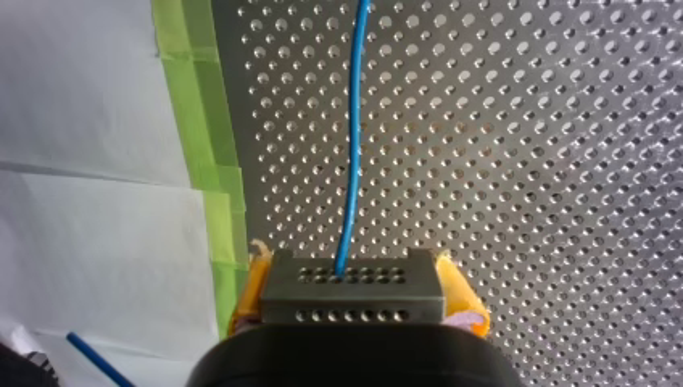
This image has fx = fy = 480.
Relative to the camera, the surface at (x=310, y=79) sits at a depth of 15.4 inches.
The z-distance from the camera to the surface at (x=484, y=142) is 15.4 inches.
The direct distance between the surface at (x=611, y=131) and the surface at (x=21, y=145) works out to 20.9 inches.
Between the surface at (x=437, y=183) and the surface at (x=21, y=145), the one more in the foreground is the surface at (x=437, y=183).
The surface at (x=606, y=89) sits 14.1 inches from the camera.
